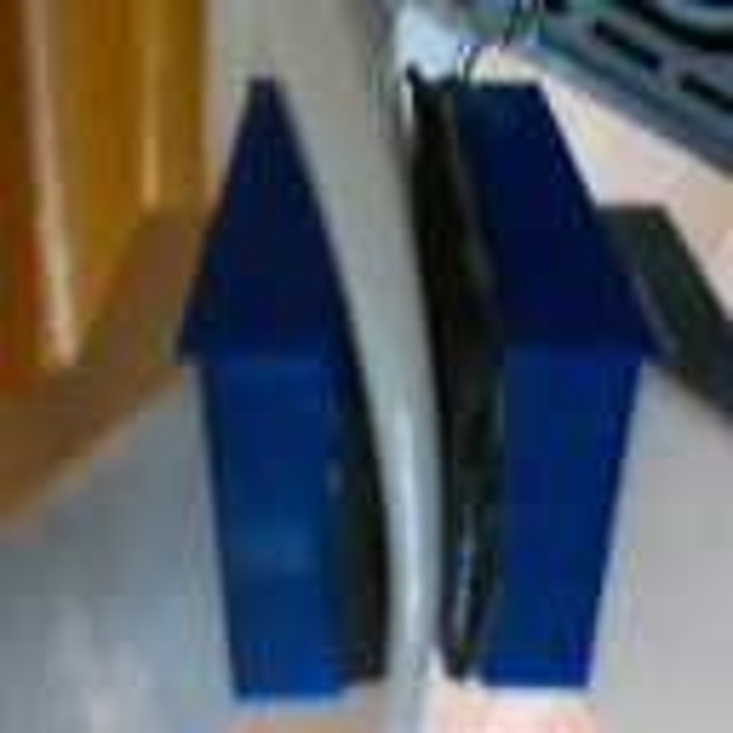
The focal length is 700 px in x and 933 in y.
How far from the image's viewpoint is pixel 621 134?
0.392 meters

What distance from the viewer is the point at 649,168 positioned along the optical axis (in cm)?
39.9

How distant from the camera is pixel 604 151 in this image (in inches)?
15.58
